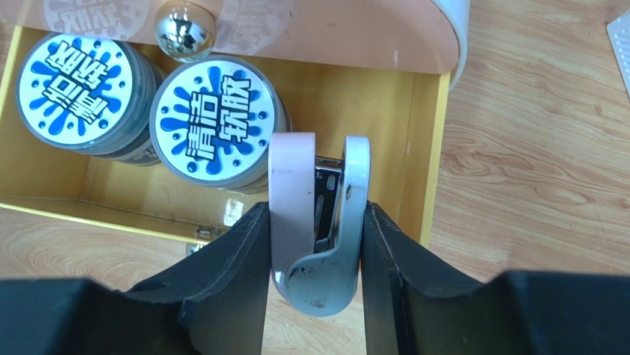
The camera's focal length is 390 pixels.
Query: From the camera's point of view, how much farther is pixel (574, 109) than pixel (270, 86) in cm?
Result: 15.5cm
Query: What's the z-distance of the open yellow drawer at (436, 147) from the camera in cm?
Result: 17.3cm
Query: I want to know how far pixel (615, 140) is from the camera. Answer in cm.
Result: 33.3cm
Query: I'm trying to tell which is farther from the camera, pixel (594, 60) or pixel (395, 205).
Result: Pixel (594, 60)
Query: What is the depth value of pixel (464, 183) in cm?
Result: 33.8cm
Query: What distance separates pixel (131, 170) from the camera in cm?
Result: 25.5cm
